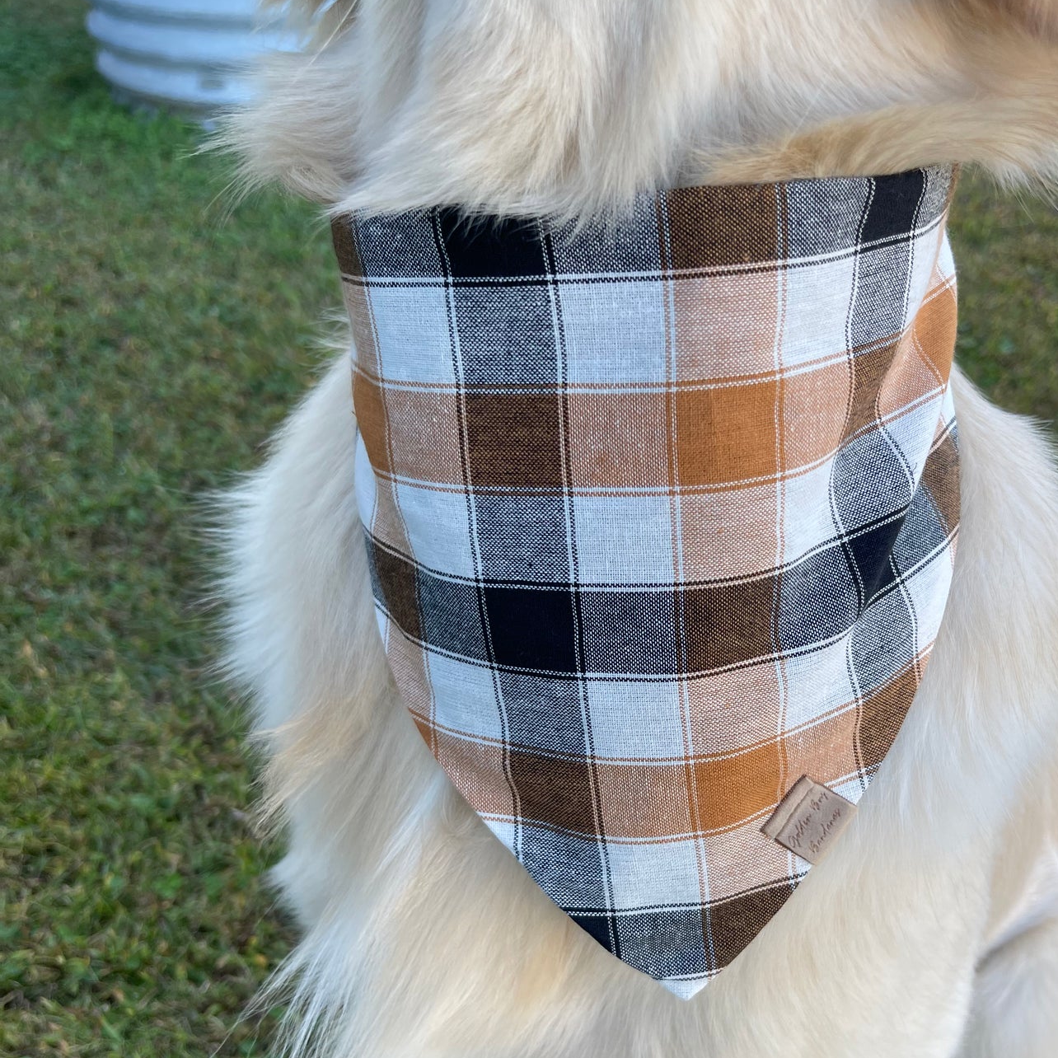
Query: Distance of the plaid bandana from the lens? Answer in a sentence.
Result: Seen from the camera, the plaid bandana lies at a depth of 60.0 cm.
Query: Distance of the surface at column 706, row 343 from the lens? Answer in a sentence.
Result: Seen from the camera, the surface at column 706, row 343 lies at a depth of 57.3 cm.
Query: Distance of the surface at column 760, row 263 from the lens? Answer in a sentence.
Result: Seen from the camera, the surface at column 760, row 263 lies at a depth of 56.5 cm.
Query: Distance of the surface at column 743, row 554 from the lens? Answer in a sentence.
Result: Seen from the camera, the surface at column 743, row 554 lies at a depth of 60.3 cm.
